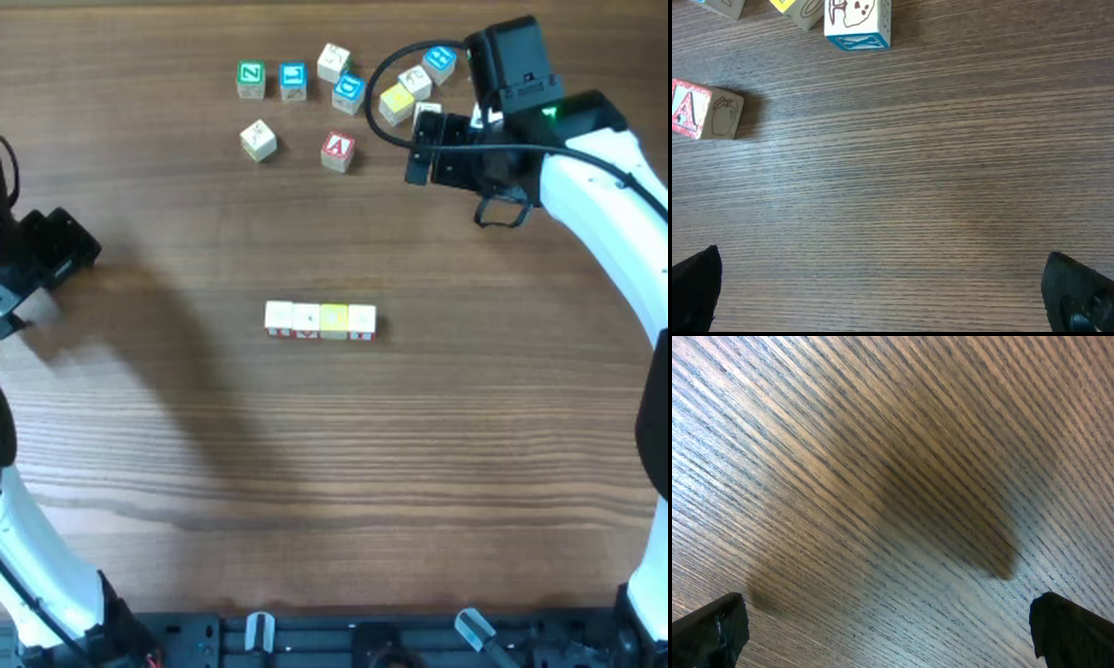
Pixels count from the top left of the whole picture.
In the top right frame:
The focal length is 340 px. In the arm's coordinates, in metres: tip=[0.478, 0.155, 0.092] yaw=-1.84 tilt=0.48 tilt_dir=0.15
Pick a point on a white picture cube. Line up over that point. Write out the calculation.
White picture cube: at (856, 7)
Spot straight below the gripper: (918, 207)
Gap right in the picture: about -0.029 m
Gap up in the picture: about 0.105 m
Picture right, in the arm's axes = (cos(yaw), sin(yaw)) = (cos(-1.84), sin(-1.84)) = (-0.266, -0.964)
Picture up, in the arm's axes = (-sin(yaw), cos(yaw)) = (0.964, -0.266)
Move = gap right * picture right + gap up * picture up = -0.029 * (-0.266, -0.964) + 0.105 * (0.964, -0.266) = (0.109, 0.000) m
Target = tip + move = (0.478, 0.155) + (0.109, 0.000) = (0.587, 0.155) m
Length of the move = sqrt(0.109^2 + 0.000^2) = 0.109 m
Lined up before moving (within 0.02 m)? 0.109 >= 0.02, so no
